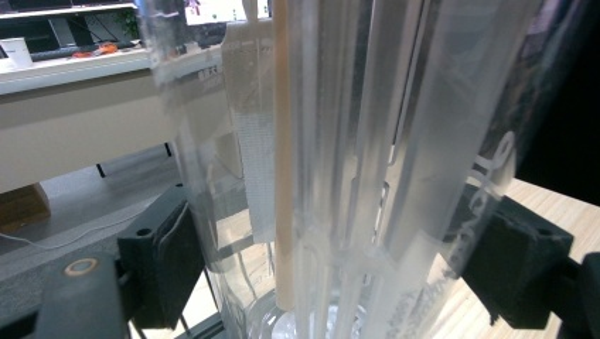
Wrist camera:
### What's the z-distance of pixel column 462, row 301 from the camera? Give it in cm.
Estimated at 28.9 cm.

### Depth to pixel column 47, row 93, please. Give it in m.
I'd say 1.116 m.

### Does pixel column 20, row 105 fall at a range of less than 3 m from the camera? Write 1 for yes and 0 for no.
1

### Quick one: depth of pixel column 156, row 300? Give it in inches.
Pixel column 156, row 300 sits about 2.7 in away.

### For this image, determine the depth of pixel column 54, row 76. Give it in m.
Estimated at 1.089 m.

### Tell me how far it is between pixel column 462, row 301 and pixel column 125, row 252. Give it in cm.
Around 31.4 cm, point to point.

